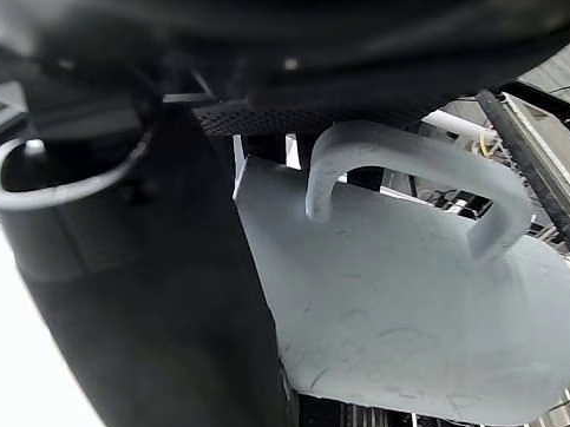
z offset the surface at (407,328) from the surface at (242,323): 1.0 inches
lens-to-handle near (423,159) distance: 2.9 inches
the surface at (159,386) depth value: 2.3 inches
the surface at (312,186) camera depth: 3.3 inches
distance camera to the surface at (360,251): 3.6 inches
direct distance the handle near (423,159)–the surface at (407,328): 1.7 inches
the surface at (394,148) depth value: 2.9 inches
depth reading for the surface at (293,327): 3.2 inches
